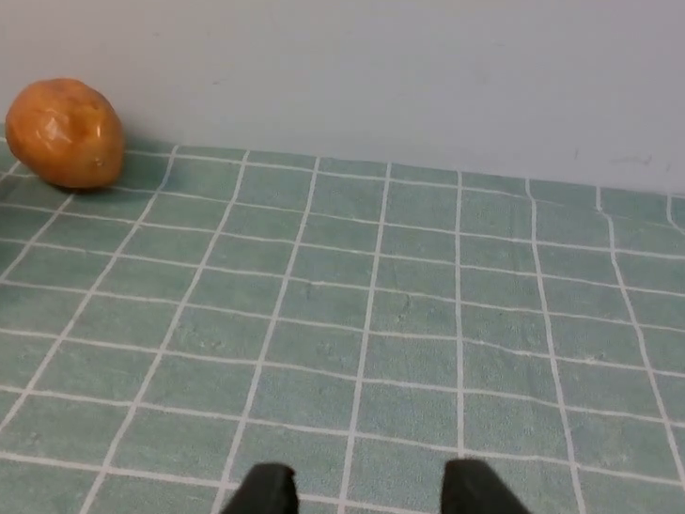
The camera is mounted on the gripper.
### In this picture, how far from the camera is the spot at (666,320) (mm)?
441 mm

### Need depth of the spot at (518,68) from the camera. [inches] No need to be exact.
21 in

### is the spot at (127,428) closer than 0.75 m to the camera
yes

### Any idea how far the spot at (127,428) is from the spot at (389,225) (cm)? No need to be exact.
22 cm

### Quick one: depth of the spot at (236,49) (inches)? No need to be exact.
22 in

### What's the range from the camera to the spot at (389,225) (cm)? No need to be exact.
51 cm

